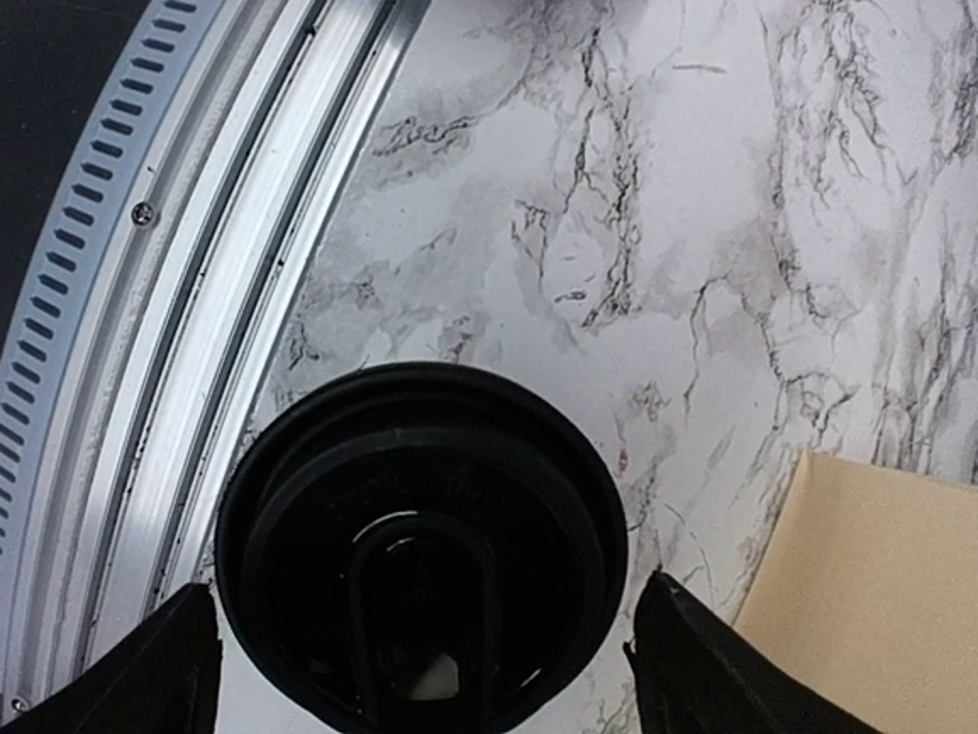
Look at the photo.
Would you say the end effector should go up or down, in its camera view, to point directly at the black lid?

up

